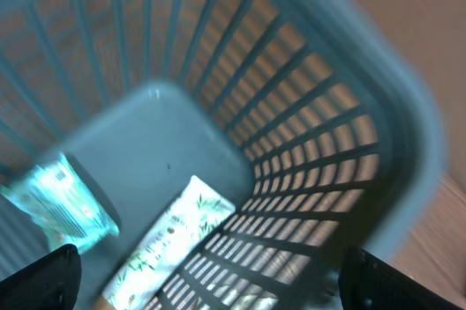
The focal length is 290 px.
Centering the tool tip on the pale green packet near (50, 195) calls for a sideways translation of 7.3 inches left.
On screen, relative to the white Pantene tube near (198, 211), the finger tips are lower.
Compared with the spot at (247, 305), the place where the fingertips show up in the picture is higher.
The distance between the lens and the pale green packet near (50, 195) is 13.4 inches.
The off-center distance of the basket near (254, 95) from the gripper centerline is 2.2 inches right.
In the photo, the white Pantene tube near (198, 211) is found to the left of the gripper.
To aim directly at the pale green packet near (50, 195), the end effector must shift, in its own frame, down.
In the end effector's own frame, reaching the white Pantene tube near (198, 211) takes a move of 0.4 inches left, 5.9 inches down and 9.1 inches forward.
